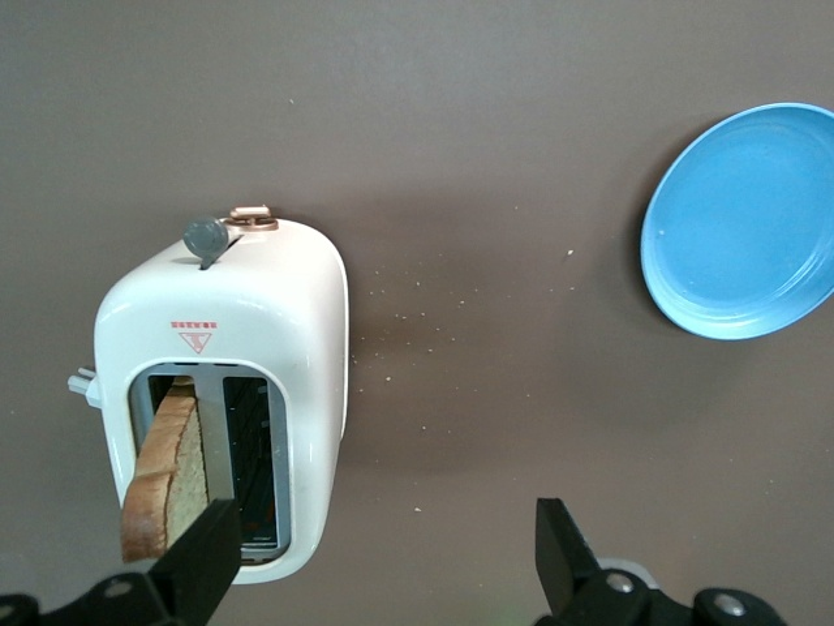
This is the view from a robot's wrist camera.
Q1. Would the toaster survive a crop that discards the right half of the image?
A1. Yes.

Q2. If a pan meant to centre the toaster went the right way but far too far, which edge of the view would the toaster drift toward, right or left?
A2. Right.

